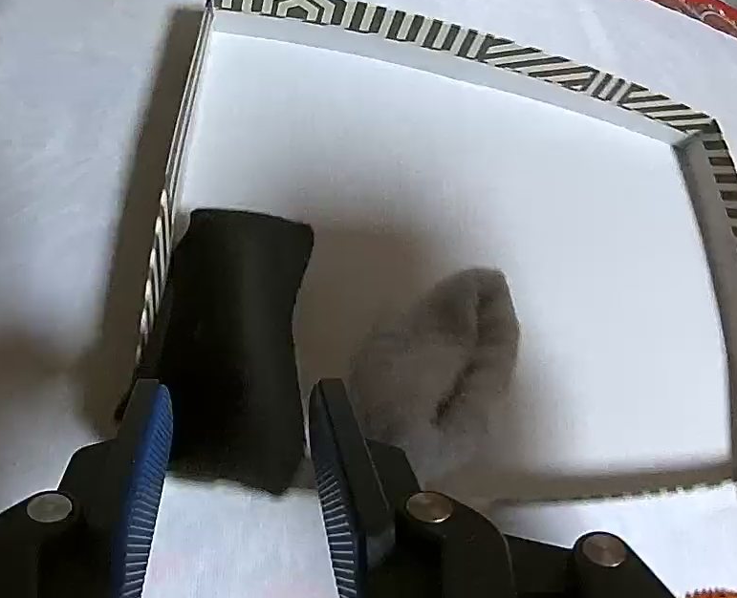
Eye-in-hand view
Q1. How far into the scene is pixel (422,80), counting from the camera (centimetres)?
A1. 30 cm.

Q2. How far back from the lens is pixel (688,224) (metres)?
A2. 0.34 m.

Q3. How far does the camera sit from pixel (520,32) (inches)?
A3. 14 in.

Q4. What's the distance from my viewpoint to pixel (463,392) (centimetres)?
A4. 20 cm.

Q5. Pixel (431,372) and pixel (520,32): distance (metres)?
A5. 0.27 m.

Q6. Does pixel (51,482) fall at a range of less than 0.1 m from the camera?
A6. Nope.

